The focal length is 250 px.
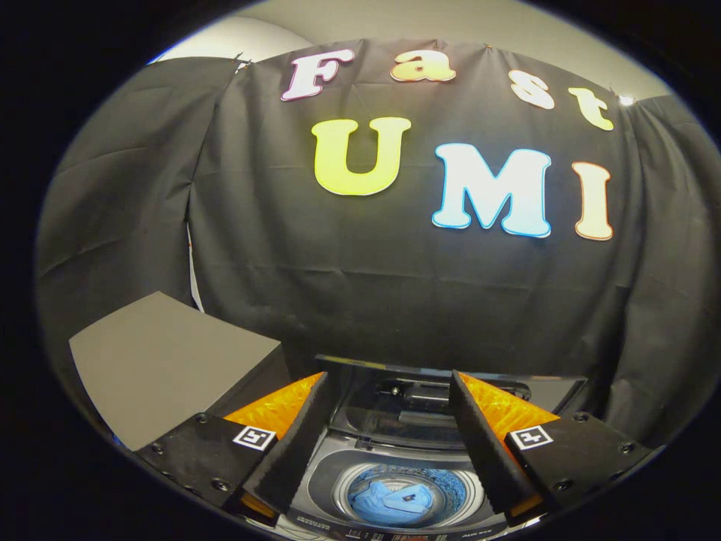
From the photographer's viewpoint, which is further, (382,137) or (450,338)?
(450,338)

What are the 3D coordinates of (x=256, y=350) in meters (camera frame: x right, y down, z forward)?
(-0.142, 0.118, 0.291)

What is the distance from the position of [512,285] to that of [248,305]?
910mm

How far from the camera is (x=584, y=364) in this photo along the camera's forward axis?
0.61m

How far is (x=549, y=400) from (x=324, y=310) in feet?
2.39

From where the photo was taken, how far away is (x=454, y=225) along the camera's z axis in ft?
2.22

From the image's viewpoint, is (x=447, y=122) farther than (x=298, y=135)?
No

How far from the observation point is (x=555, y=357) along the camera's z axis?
0.65m

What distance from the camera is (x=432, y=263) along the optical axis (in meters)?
0.72

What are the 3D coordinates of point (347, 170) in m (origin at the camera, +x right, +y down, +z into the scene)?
(-0.051, -0.367, 0.729)

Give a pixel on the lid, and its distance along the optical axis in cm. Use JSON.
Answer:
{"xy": [426, 402], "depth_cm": 24.3}

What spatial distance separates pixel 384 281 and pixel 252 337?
1.690ft

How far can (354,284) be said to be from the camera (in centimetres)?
79.8

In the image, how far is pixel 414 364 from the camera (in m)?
0.81

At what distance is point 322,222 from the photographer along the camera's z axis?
0.78 m

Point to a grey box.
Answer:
[164, 361]

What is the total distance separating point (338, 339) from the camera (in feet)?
2.80

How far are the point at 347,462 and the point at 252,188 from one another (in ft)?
2.94

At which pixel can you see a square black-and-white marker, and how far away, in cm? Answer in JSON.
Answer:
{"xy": [254, 437], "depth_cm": 6.4}

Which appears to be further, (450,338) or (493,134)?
(450,338)
